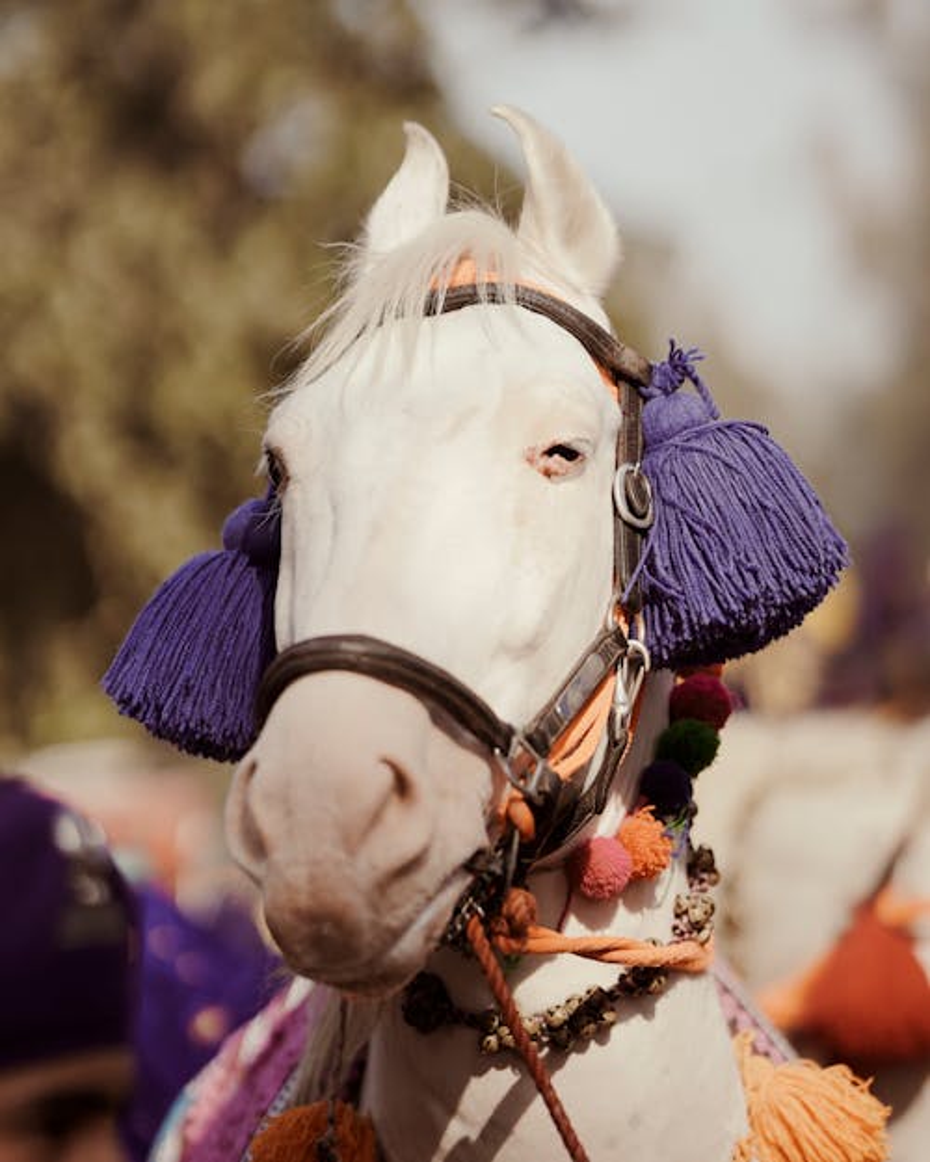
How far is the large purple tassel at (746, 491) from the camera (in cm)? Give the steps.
Edge pixels: (673, 341), (673, 671)
Real size ≈ 24.3 cm
Apparent size = 671 − 341 = 330 px
Focal length ≈ 3720 px
Distance = focal length × real size / apparent size = 3720 × 24.3 / 330 = 273.9 cm
